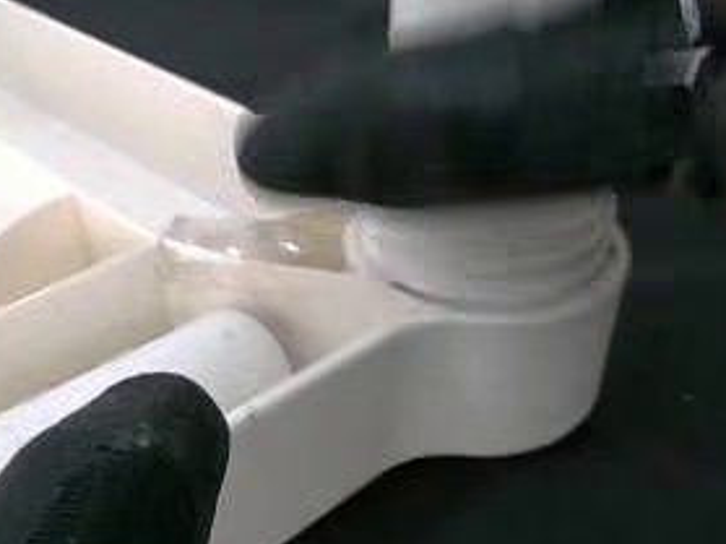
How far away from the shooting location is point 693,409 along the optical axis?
0.26m

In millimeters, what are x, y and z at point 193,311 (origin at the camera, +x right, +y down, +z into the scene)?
(-39, 9, 249)

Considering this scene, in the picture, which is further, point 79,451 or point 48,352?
point 48,352

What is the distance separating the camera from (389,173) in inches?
7.13

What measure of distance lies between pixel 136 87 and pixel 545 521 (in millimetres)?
198

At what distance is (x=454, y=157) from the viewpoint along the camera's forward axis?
0.17m

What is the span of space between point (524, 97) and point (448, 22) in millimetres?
36

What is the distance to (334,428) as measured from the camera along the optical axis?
0.703 ft

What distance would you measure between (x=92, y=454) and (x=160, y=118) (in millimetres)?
271

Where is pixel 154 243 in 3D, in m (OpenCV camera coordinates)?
(-0.049, -0.007, 0.258)

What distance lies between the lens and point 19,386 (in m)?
0.23

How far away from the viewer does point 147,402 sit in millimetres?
94

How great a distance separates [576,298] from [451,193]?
0.170 feet

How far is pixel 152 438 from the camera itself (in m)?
0.09

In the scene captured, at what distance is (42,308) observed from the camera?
0.24m

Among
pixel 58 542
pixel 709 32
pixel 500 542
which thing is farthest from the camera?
pixel 500 542

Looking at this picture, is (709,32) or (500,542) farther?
(500,542)

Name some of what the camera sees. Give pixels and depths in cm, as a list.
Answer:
- corner socket [477,337]: 22.0 cm
